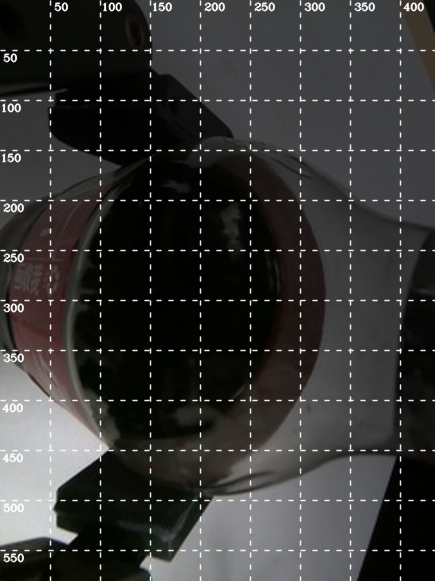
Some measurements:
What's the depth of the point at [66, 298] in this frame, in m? 0.068 m.
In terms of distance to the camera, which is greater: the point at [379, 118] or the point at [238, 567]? The point at [379, 118].
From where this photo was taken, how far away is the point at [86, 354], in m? 0.068 m.
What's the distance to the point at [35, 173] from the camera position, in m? 0.178 m.
